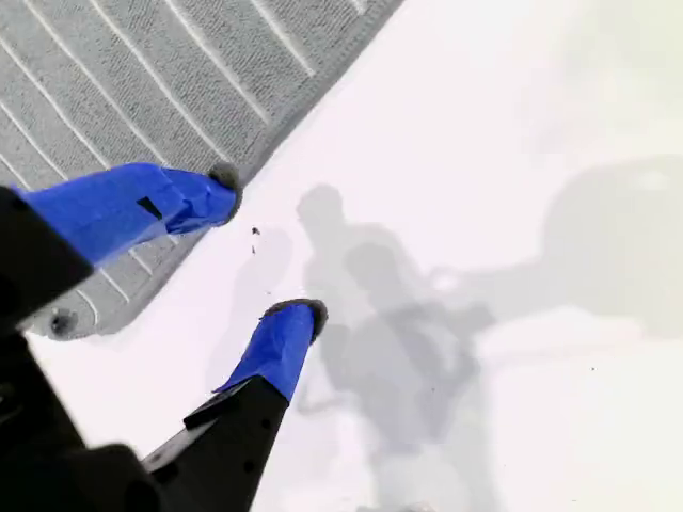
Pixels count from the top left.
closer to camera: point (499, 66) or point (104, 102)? point (499, 66)
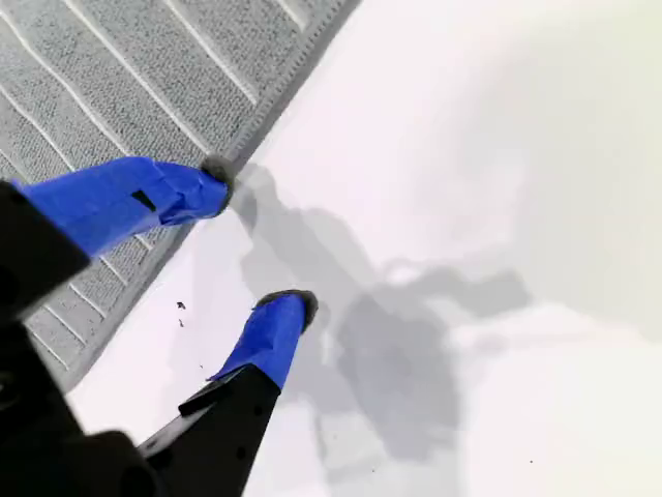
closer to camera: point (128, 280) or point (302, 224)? point (302, 224)
